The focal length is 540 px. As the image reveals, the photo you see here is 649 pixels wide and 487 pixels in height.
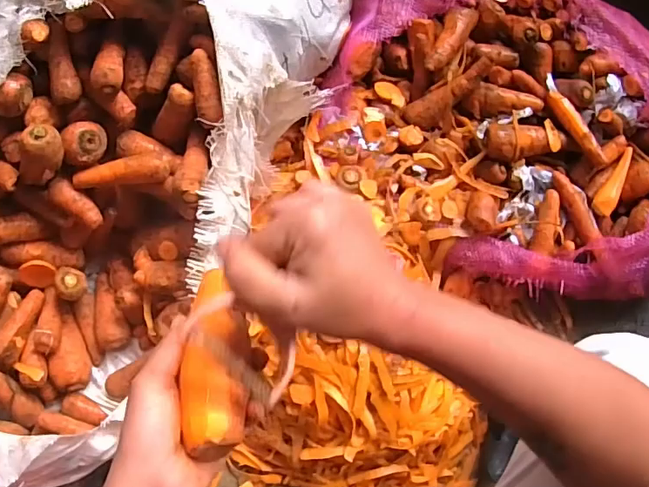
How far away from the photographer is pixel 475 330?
0.945ft

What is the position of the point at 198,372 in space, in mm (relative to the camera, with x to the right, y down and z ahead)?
(-76, 78, 310)

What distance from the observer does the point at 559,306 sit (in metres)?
0.85

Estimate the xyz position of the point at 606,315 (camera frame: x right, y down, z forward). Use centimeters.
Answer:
(51.6, 9.3, 86.6)

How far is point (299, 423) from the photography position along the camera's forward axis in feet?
2.32

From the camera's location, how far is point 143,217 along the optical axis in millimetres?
824

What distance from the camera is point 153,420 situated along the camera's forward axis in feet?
0.94

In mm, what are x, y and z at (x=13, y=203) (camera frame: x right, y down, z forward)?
(-474, -84, 736)

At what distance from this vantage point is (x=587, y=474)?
0.868 ft

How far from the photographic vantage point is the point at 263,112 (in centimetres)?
72.6

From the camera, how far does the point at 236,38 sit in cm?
65.0

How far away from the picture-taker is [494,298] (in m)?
0.85
